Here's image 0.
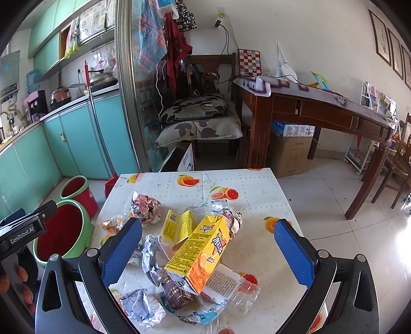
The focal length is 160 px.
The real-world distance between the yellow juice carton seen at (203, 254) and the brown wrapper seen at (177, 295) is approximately 9 centimeters.
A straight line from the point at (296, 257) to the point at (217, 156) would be 136 centimeters long.
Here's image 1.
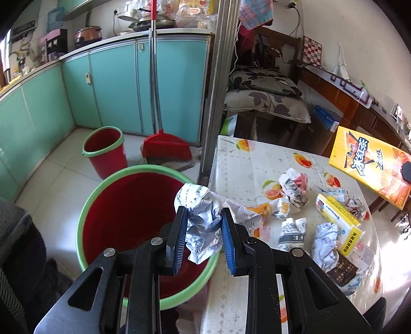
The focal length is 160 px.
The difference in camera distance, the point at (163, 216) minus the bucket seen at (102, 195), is 10 centimeters.
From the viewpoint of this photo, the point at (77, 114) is 103 centimeters away.
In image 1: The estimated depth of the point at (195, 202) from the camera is 11 centimeters.
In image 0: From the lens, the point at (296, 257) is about 7 centimeters away.
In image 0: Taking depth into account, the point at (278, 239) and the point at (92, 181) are 157 centimeters apart.
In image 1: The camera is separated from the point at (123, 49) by 64 centimeters.
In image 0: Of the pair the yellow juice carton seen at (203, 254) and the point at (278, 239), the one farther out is the yellow juice carton seen at (203, 254).
